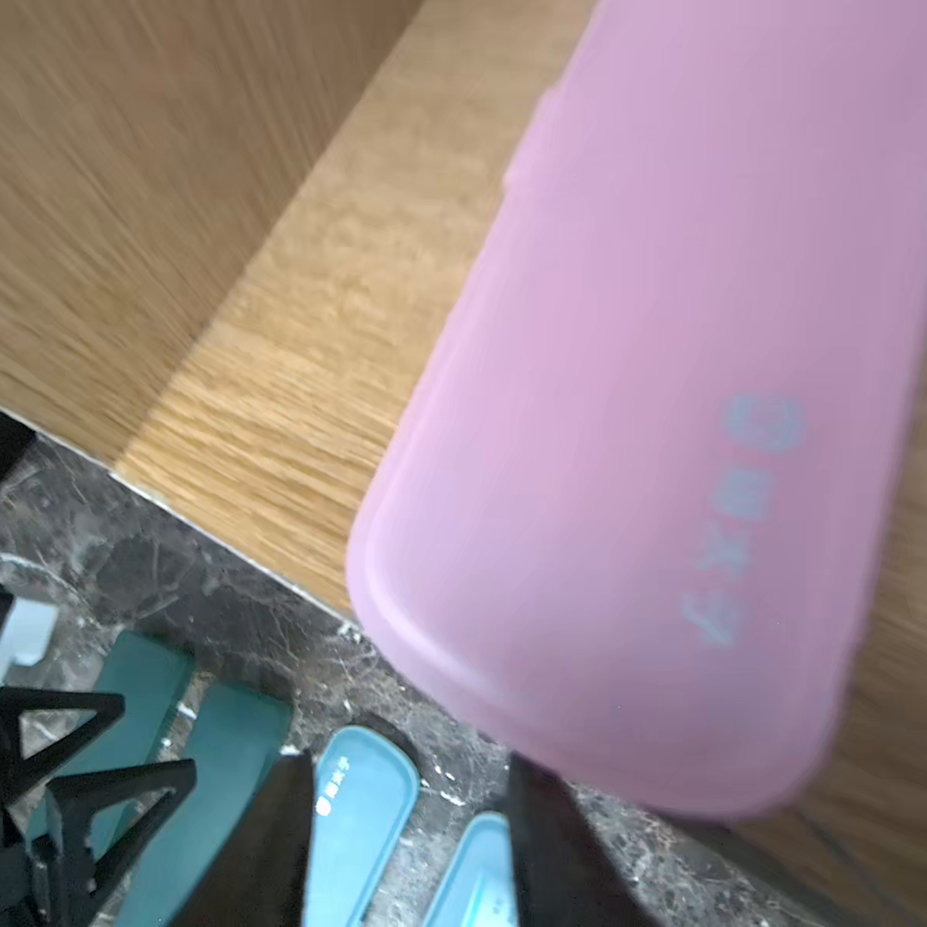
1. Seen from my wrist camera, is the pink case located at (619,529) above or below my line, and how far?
4.0 cm up
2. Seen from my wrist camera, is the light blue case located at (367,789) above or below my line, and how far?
26.7 cm down
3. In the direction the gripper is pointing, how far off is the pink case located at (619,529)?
1.3 cm
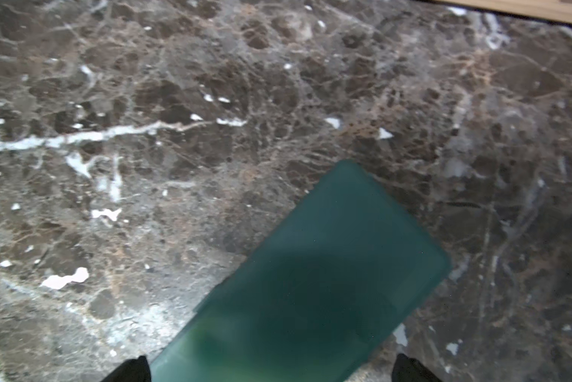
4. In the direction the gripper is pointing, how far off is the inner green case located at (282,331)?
3.7 cm
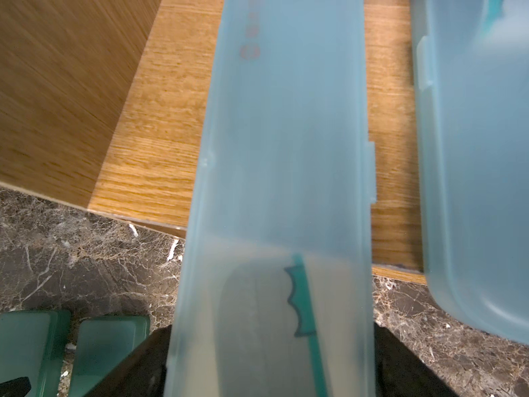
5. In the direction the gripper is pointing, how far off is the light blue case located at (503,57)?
5.4 cm
